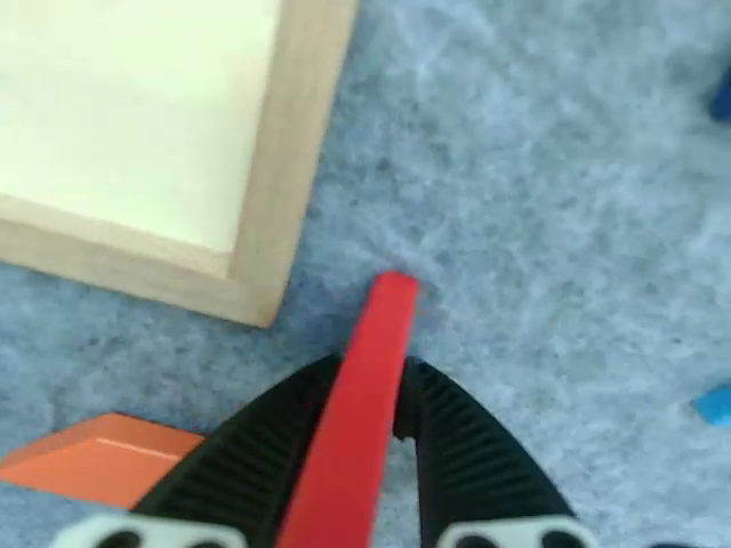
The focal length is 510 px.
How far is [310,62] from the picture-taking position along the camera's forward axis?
76 mm

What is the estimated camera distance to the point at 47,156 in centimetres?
9.1

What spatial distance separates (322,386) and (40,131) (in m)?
0.069

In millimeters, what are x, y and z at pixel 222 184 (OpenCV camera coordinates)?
(-28, -16, 93)

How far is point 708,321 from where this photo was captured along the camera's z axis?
0.107 meters

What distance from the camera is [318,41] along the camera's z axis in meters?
0.075

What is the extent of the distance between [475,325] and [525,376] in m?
0.019

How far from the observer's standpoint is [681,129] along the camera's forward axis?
0.286 ft

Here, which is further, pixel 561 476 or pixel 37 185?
pixel 561 476

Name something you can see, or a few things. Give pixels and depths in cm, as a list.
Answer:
- red triangle (388, 301): 9.2 cm

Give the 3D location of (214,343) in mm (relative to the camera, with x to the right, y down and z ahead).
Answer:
(-37, 15, 116)

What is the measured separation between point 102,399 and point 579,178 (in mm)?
119

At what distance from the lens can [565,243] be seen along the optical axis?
0.099 meters

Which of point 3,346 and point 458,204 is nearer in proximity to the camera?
point 458,204

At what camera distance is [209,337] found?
11.5 cm

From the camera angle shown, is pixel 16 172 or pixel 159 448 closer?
pixel 16 172

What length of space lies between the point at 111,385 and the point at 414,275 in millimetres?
78

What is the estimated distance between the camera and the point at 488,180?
0.093 metres
